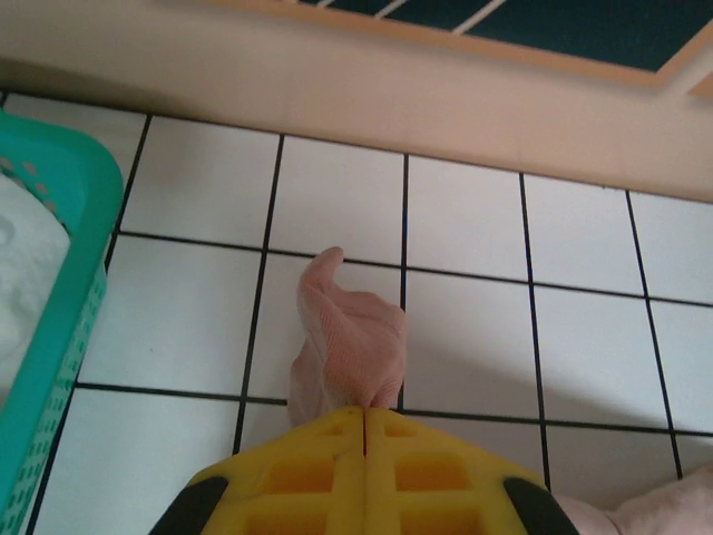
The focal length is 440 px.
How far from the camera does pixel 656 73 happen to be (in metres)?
0.270

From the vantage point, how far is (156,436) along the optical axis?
25.5 cm

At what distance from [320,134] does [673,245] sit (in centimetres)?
30.9

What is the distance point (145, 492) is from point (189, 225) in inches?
6.53

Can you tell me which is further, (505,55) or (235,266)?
(235,266)

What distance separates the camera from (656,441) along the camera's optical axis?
305mm

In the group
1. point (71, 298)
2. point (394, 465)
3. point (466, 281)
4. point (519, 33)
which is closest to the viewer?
point (394, 465)

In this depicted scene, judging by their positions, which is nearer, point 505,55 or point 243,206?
point 505,55

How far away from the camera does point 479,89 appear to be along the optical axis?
0.953 feet

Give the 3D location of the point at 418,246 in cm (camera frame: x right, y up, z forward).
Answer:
(4.7, 1.7, 32.7)

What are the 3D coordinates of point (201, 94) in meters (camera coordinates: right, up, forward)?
(-0.108, 0.124, 0.308)

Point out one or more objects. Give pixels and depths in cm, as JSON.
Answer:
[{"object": "wooden back wall", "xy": [390, 100], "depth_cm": 30.4}]

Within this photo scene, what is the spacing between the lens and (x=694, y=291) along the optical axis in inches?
13.99

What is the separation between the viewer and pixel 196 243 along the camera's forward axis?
0.984ft

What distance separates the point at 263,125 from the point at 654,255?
1.093 feet

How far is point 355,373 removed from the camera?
0.335 feet

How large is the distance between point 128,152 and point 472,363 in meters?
0.286

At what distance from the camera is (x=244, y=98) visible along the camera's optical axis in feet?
1.013
